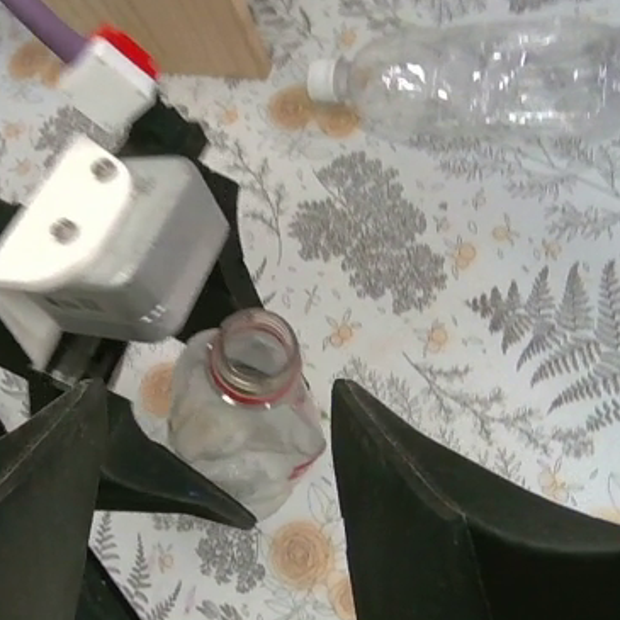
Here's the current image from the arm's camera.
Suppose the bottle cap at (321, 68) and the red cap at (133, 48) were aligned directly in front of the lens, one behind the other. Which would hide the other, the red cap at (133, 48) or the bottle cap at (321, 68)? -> the red cap
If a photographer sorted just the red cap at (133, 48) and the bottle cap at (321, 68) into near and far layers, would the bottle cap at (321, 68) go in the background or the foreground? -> the background
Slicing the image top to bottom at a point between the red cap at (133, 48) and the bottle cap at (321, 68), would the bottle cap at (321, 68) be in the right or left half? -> right
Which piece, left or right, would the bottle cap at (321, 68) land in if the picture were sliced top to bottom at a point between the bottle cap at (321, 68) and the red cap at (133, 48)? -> right
